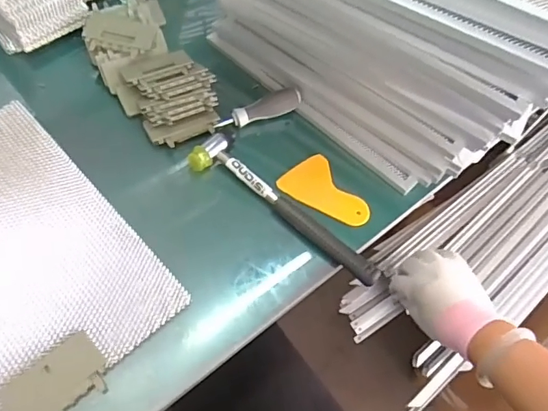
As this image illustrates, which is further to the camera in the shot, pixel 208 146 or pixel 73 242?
pixel 208 146

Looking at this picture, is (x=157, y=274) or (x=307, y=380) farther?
(x=307, y=380)

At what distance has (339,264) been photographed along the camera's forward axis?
51.4cm

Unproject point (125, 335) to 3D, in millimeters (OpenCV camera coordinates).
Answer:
(-138, 122, 440)

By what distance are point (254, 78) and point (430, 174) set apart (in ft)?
0.827

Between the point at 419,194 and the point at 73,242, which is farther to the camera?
the point at 419,194

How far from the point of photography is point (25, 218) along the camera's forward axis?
0.478 m

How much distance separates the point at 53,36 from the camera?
598 mm

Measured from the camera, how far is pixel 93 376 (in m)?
0.419

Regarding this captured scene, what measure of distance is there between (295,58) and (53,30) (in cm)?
31.1

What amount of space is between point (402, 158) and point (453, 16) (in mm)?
185

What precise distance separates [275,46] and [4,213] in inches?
14.18

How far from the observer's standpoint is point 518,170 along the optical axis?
79.3cm

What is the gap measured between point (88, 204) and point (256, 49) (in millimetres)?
285

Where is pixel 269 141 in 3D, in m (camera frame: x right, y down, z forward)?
(-0.007, -0.091, 0.683)

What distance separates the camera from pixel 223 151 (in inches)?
21.51

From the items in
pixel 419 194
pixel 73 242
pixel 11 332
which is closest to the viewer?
pixel 11 332

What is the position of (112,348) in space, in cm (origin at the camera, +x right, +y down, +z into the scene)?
(-14.8, 13.2, 43.3)

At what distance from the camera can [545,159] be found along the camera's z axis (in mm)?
799

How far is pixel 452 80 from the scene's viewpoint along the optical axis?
45.5 cm

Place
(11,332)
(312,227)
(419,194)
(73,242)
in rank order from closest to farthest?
1. (11,332)
2. (73,242)
3. (312,227)
4. (419,194)

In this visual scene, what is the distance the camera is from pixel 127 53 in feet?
1.893

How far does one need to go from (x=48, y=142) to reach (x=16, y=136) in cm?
3.8
